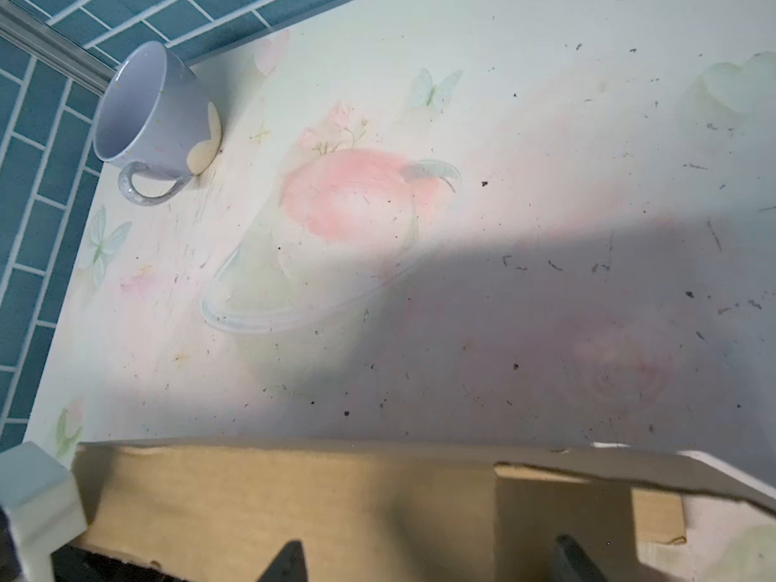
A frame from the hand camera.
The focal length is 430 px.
- What depth does the camera see the lavender mug at? Reply in plain English.
- Somewhere near 389 millimetres.
- Is the lavender mug's width bigger than 160 millimetres? Reply YES or NO.
- NO
